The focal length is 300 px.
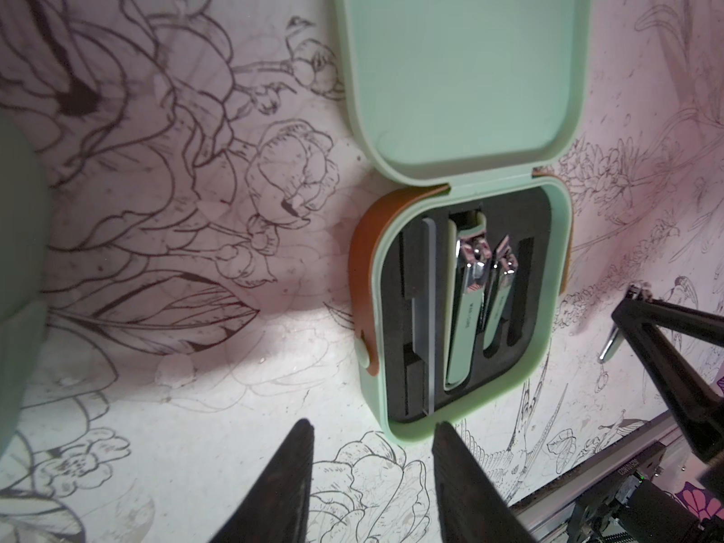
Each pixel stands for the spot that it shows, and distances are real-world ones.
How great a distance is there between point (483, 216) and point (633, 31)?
0.13 meters

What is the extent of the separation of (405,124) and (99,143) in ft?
0.29

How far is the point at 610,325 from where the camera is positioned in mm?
231

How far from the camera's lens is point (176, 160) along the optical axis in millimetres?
86

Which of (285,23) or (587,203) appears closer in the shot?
(285,23)

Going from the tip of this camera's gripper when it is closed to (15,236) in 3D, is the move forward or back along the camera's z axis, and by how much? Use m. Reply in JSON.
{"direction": "back", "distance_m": 0.021}

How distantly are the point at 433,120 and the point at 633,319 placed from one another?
0.18 meters

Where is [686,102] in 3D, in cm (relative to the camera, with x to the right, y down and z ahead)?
(20.6, -10.0, 18.1)

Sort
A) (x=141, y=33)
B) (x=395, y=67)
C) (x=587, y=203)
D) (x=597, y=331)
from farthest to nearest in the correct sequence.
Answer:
(x=597, y=331)
(x=587, y=203)
(x=395, y=67)
(x=141, y=33)

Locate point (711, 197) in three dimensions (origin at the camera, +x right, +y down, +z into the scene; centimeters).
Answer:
(29.3, -5.8, 24.0)

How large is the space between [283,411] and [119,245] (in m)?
0.08

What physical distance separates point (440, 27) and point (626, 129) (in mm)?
139

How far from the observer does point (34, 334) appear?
7.9cm

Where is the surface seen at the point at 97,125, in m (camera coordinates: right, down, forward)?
(-0.065, -0.034, 0.077)

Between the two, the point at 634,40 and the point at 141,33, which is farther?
the point at 634,40

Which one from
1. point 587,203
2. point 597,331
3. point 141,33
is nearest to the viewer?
point 141,33

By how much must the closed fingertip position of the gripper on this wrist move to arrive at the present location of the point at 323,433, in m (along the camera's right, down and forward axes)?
(-0.022, 0.020, 0.044)

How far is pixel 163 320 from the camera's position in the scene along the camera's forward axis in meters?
0.10

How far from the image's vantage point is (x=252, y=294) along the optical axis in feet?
0.35

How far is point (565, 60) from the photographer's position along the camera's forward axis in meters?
0.13

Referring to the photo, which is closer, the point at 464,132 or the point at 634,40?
the point at 464,132

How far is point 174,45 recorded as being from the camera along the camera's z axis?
78 millimetres

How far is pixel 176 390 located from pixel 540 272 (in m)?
0.16

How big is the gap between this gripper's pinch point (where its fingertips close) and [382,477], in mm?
93

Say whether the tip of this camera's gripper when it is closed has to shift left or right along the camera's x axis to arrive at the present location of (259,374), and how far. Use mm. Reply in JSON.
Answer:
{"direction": "left", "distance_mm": 43}

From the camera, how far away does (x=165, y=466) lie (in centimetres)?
11.3

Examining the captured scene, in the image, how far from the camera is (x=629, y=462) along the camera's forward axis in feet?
1.15
